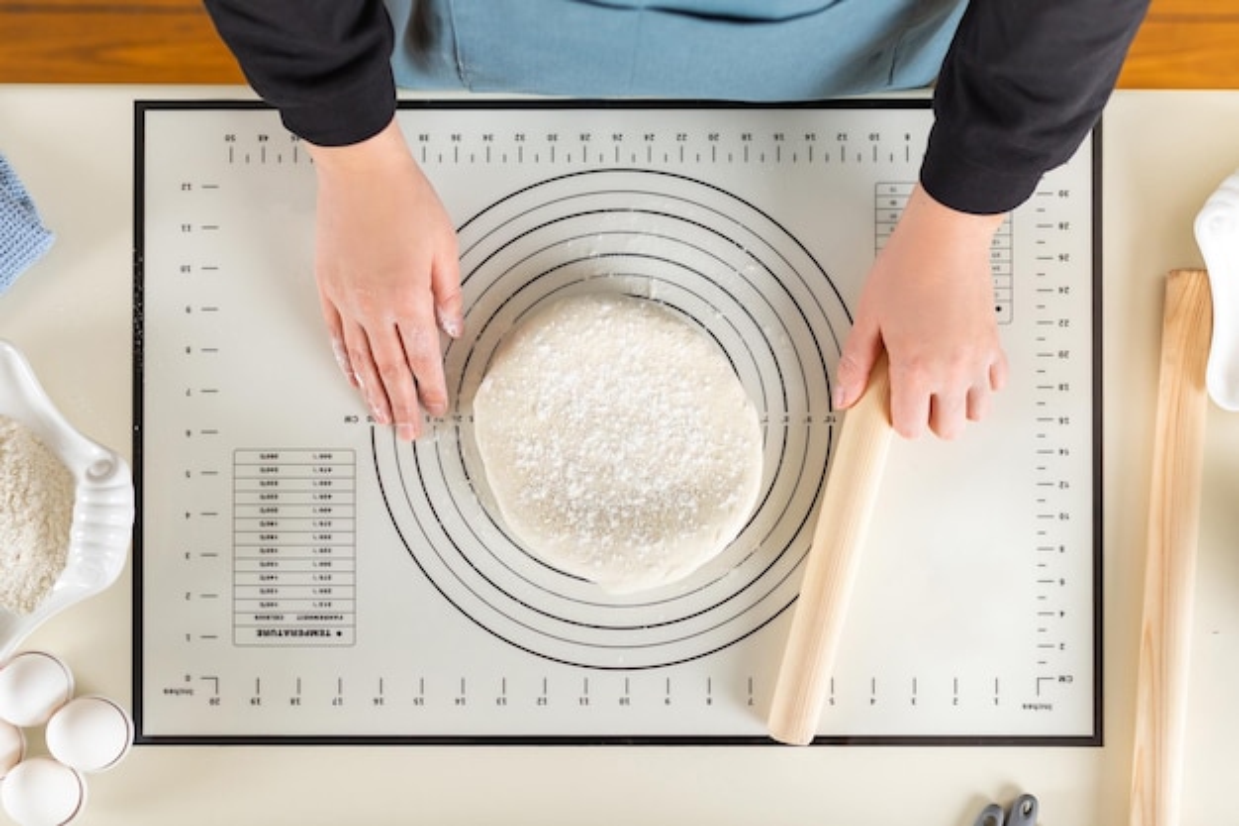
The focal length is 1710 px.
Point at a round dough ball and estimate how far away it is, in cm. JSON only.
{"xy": [616, 442], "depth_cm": 103.7}
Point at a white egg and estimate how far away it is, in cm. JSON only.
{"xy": [90, 733], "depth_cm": 103.4}
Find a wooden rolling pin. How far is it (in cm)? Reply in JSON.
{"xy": [832, 563], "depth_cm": 103.4}
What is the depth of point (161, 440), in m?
1.077
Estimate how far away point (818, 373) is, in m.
1.081
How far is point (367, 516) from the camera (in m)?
1.077
